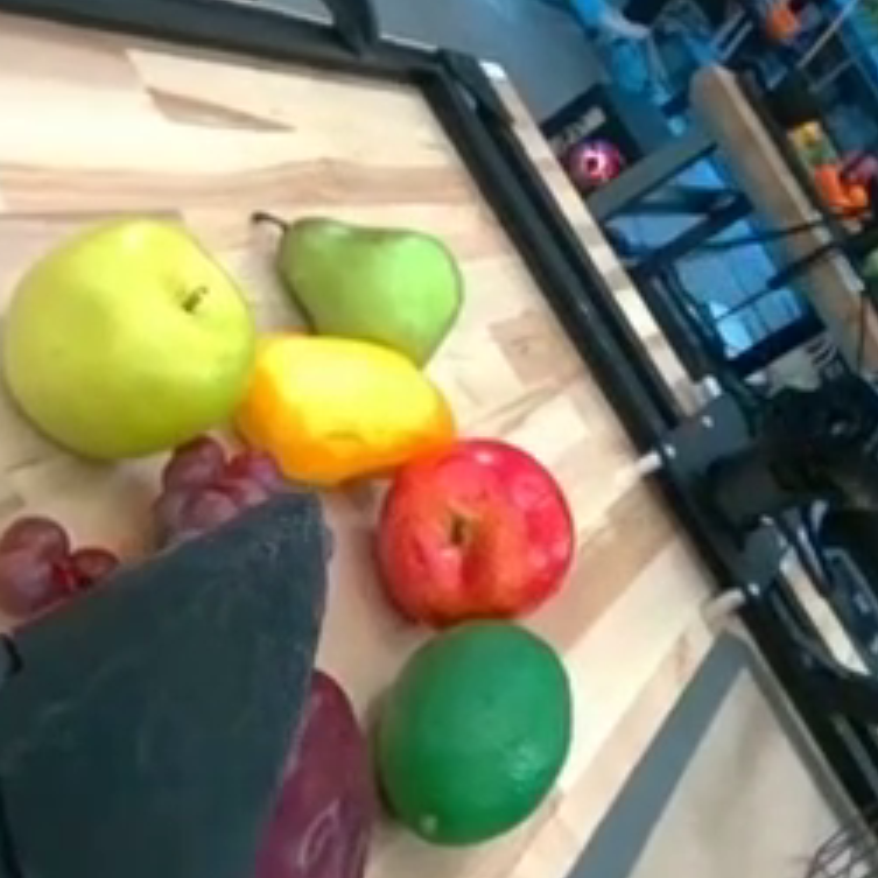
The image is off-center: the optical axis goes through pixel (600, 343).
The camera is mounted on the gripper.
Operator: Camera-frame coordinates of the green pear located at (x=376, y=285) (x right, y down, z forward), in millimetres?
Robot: (-102, -27, 512)
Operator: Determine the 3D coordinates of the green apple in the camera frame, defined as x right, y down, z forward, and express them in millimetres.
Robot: (-147, -3, 351)
